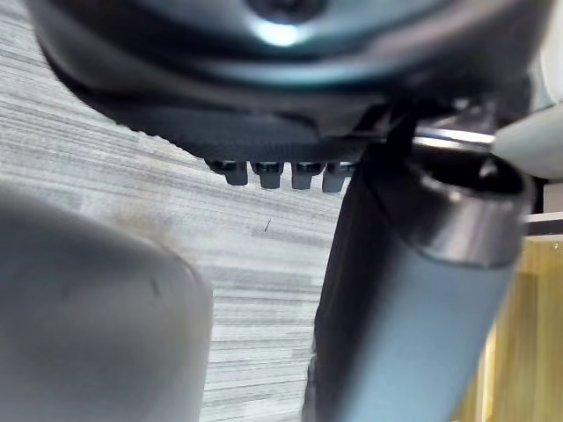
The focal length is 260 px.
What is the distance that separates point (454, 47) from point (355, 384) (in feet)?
0.18

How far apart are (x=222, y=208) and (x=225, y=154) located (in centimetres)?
54.0

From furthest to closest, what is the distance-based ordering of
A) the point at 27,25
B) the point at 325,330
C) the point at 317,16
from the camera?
the point at 27,25
the point at 325,330
the point at 317,16

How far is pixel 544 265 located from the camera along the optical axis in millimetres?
516

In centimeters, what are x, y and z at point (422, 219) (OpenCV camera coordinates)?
(1.9, -0.1, 3.7)

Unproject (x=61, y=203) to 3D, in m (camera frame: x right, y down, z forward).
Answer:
(-0.397, -0.035, 0.453)

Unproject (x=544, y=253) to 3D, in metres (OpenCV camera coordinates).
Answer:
(0.502, 0.059, 0.516)

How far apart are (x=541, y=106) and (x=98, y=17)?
3.200 feet

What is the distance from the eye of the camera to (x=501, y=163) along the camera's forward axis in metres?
0.05

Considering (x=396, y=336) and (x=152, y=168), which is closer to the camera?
(x=396, y=336)

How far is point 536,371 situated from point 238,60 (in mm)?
728

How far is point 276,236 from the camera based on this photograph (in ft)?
2.13

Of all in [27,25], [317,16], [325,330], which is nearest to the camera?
[317,16]

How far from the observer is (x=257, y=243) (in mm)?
625

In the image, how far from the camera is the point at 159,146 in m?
0.53

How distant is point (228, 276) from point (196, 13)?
1.925 feet

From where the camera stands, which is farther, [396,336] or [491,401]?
[491,401]

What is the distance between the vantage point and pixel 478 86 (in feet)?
0.13

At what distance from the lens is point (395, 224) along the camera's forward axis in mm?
39

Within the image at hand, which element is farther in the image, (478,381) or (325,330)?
(478,381)

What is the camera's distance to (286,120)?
5.0cm

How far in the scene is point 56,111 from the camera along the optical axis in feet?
1.49

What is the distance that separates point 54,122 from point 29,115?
0.117 feet
